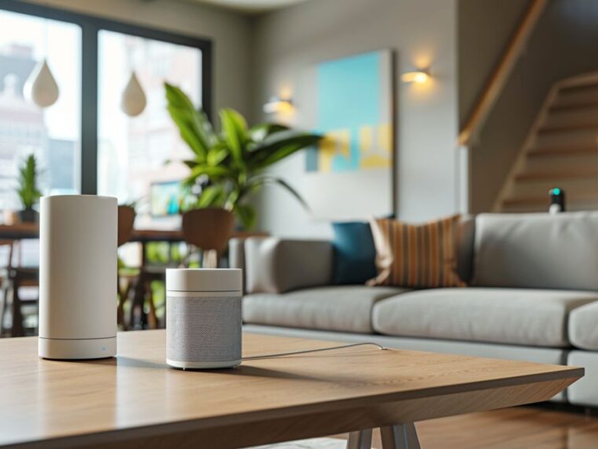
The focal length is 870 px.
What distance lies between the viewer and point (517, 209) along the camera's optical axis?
6.92 metres

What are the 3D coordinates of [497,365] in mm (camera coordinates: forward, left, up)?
(1224, -278, -198)

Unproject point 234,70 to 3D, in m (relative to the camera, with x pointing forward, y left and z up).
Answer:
(8.03, 0.60, 1.42)

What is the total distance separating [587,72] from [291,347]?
784cm

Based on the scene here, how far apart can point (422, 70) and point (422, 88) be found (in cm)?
15

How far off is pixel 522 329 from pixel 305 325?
1124 mm

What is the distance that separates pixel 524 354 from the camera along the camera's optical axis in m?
3.25

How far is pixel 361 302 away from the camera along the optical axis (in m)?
3.83

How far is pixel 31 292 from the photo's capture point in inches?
257

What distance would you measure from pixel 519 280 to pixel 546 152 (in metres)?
3.44

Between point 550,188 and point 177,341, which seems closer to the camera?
point 177,341

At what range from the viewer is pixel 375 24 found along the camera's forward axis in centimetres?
703

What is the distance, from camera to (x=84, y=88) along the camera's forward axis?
6973 millimetres

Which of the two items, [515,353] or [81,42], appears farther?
[81,42]

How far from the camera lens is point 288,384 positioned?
1.07 m

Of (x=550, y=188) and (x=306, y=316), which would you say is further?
(x=550, y=188)

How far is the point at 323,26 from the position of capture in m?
7.44

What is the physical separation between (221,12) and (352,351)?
685cm

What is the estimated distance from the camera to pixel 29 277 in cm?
510

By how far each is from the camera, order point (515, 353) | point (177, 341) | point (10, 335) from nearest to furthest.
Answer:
point (177, 341) < point (515, 353) < point (10, 335)

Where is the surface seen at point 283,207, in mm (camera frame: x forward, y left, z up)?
(7737, 139, 149)

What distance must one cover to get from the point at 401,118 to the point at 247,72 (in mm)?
1944

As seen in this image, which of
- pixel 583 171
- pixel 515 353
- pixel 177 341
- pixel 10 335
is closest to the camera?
pixel 177 341
